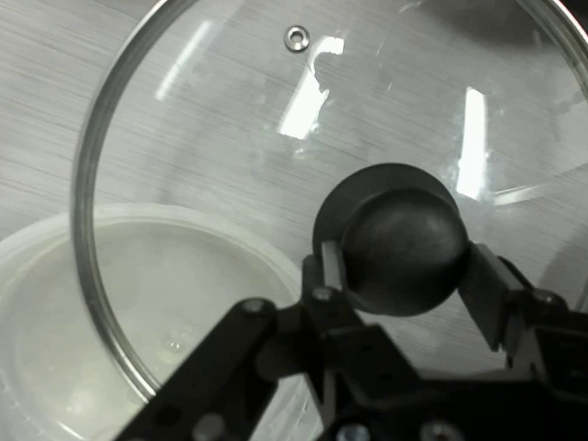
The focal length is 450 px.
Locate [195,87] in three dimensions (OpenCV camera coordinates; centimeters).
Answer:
(-6.3, -8.6, 29.3)

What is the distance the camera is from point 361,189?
0.163 m

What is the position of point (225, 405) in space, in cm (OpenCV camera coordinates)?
(-1.4, 3.7, 9.0)

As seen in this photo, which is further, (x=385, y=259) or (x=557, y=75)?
(x=557, y=75)

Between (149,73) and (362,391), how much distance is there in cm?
26.1

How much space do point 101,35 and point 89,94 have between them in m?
0.036

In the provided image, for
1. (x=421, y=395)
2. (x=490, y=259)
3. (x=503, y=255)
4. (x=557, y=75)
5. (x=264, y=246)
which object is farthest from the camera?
(x=503, y=255)

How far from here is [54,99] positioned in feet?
0.952

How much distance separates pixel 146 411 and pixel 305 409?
24.8cm

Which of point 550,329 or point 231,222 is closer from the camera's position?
point 550,329

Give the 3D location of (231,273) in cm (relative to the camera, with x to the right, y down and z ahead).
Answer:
(-4.4, 3.7, 31.7)

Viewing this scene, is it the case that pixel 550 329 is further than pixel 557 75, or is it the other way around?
pixel 557 75

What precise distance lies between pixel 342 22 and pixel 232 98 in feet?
0.281

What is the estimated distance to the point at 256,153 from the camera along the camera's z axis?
12.19 inches

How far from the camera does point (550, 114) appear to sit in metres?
0.315

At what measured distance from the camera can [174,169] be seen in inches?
12.19

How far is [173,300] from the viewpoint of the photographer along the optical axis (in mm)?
322

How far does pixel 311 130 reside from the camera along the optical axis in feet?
1.008

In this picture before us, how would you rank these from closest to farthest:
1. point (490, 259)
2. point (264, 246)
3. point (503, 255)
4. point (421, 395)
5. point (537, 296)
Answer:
point (421, 395) < point (537, 296) < point (490, 259) < point (264, 246) < point (503, 255)

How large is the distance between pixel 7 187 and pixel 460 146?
309 millimetres

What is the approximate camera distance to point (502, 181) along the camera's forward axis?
12.95 inches

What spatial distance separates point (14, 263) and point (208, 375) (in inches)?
8.50

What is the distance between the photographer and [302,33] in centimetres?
28.7
